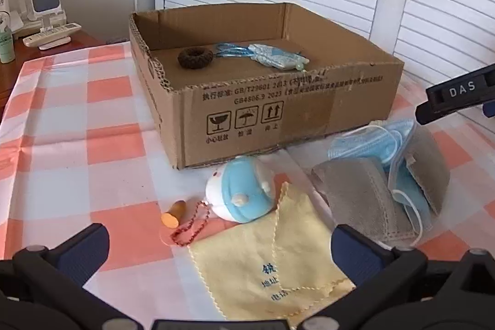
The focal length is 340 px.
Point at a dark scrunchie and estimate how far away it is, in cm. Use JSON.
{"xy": [195, 58], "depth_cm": 40.9}
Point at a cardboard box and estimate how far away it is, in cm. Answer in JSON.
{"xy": [230, 108], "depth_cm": 26.6}
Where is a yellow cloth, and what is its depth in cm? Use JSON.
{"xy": [240, 271], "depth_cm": 21.4}
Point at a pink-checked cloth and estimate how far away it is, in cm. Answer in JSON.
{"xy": [77, 151], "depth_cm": 30.4}
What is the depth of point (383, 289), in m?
0.070
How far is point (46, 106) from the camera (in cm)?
36.4
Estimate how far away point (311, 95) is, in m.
0.290
